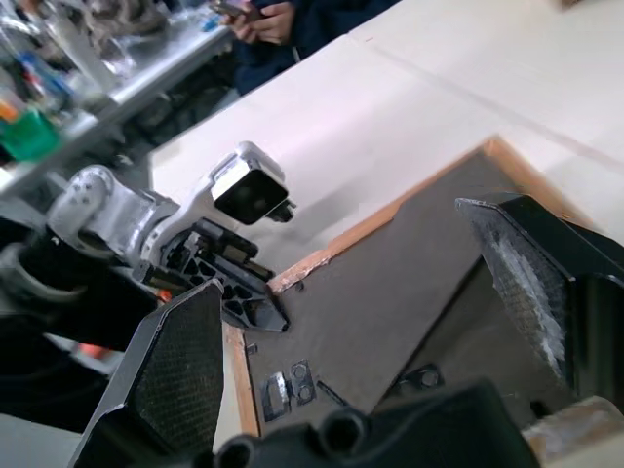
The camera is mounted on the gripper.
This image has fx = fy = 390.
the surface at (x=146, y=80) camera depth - 94.9 cm.
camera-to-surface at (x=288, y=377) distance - 22.6 cm.
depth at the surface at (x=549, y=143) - 30.8 cm.
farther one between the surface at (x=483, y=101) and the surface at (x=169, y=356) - The surface at (x=483, y=101).
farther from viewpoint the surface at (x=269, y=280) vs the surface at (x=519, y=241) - The surface at (x=269, y=280).
